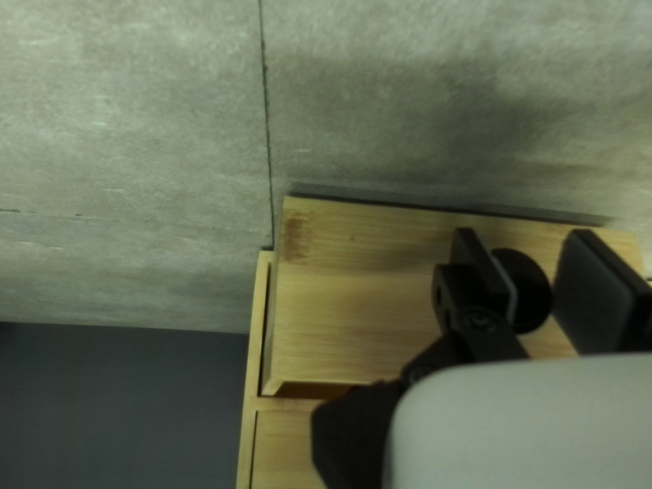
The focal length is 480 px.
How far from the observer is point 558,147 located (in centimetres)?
16.6

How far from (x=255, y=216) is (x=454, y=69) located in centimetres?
12.1

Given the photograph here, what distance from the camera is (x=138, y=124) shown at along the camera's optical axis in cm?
16.2

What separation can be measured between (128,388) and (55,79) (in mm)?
451

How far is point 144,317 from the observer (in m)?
0.468

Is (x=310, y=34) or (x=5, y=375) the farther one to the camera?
(x=5, y=375)

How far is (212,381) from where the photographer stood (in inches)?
20.94

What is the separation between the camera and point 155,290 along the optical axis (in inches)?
14.48

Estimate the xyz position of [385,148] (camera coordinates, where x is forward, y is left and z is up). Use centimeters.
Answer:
(17.1, -2.1, 3.4)

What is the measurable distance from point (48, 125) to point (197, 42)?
0.243ft

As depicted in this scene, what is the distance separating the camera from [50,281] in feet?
1.175

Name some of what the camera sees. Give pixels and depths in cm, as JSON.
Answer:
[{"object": "round knob", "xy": [533, 290], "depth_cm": 16.0}]

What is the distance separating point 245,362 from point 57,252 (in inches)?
11.25

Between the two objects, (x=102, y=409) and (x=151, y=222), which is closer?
(x=151, y=222)

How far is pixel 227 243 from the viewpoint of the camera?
0.266 m

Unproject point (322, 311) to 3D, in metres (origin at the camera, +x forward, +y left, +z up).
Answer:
(0.186, 0.001, -0.026)

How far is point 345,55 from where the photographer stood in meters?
0.129

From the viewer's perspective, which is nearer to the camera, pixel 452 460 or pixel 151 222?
pixel 452 460
